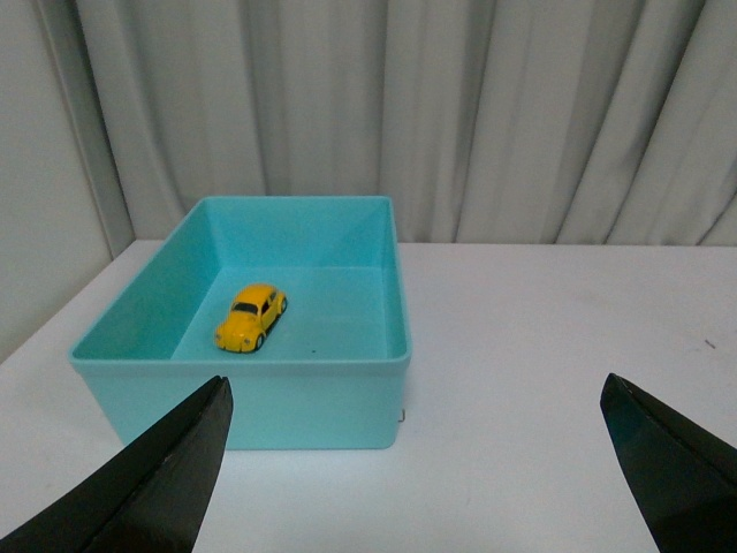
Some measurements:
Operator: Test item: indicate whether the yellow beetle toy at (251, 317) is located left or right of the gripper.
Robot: left
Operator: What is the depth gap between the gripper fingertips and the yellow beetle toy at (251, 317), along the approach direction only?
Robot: 31 centimetres
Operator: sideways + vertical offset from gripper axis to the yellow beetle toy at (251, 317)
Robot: 13 centimetres left, 19 centimetres down
